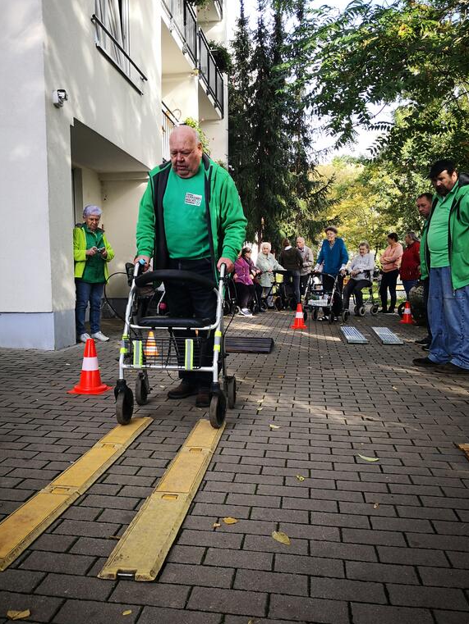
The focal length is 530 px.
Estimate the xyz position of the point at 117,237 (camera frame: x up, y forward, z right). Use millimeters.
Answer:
(1868, 13306, -2936)

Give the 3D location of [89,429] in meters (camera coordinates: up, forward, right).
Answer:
(-0.93, 4.23, -1.15)

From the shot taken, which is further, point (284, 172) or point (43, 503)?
point (284, 172)

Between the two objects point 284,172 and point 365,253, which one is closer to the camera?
point 365,253

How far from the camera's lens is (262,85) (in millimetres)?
25469

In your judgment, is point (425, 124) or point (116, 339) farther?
point (425, 124)

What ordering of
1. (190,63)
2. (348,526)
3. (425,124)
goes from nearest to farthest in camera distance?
(348,526) < (425,124) < (190,63)

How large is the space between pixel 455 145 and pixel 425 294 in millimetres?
4251

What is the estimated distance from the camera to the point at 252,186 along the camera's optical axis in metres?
24.8

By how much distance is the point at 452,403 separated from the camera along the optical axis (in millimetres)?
5120

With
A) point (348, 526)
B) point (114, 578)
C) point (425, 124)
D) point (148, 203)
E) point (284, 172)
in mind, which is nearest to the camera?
point (114, 578)

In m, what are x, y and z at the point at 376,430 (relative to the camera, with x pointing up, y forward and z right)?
(-0.96, 4.28, 1.14)

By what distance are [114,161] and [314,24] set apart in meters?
5.22

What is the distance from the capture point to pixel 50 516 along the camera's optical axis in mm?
2721

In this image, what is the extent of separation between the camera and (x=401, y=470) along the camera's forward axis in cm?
347

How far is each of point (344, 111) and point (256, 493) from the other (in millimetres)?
7981

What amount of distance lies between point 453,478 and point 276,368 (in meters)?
3.75

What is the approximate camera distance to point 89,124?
9.21 meters

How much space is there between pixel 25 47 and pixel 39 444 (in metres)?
6.08

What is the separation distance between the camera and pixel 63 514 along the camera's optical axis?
2.79m

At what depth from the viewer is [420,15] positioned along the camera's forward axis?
8.58m

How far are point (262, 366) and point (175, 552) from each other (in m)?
4.76

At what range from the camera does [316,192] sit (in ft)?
88.0
